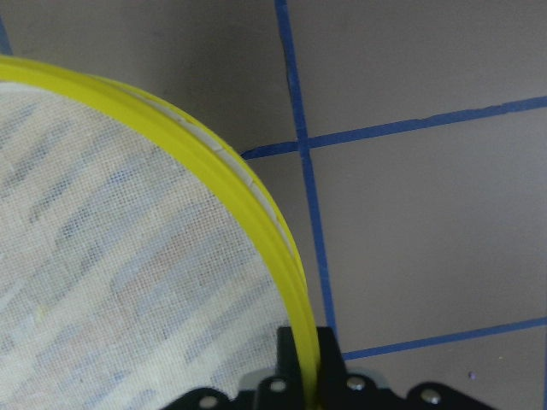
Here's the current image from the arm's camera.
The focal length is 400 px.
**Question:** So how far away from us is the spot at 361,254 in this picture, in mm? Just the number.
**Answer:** 401

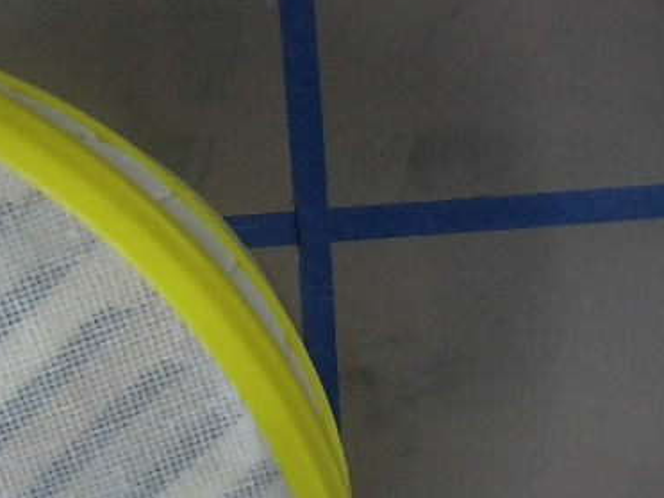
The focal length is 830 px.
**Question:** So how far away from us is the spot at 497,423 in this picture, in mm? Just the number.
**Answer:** 256

